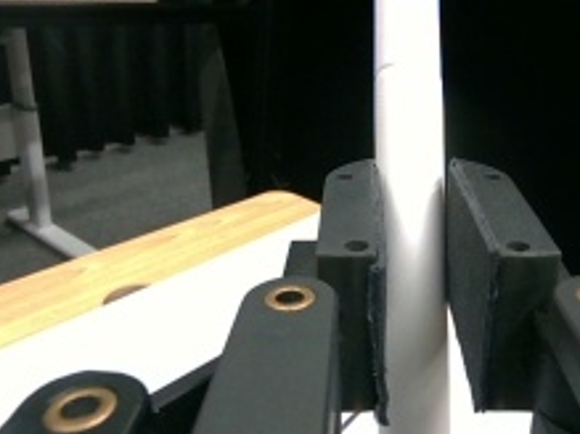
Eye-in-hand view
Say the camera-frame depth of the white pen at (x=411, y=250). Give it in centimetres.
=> 9.7 centimetres
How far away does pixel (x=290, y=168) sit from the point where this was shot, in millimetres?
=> 1400 millimetres
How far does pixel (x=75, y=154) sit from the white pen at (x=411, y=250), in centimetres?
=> 246.3 centimetres
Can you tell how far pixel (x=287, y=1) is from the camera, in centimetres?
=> 128.5 centimetres
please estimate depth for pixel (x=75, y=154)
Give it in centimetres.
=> 239.7 centimetres
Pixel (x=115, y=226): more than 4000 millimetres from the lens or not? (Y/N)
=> N
